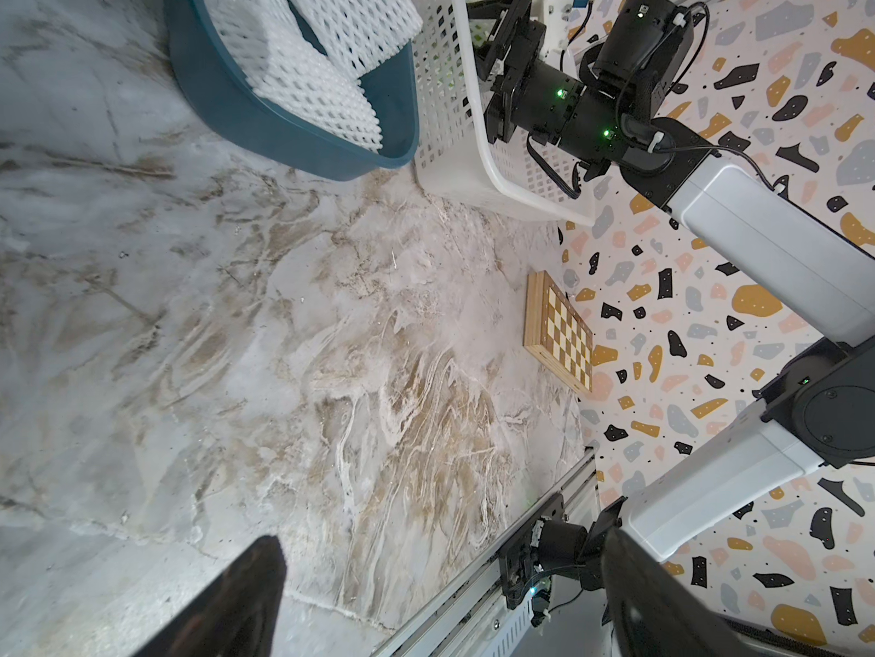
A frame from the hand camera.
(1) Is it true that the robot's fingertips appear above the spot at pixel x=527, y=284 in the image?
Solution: no
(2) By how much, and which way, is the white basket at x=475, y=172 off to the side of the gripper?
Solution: 1.0in right
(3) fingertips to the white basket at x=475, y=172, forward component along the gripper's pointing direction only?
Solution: 11.5in
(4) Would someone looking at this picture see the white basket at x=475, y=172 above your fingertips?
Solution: yes
